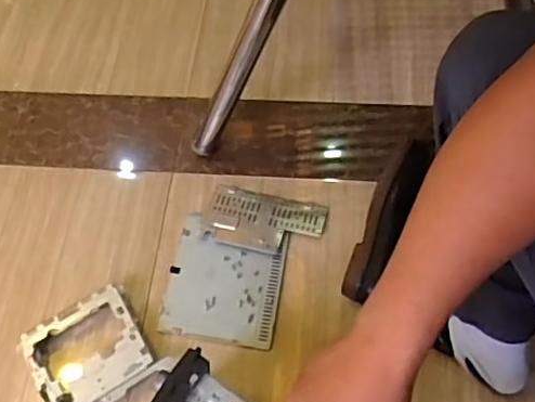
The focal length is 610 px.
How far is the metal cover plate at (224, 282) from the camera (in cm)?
86.3
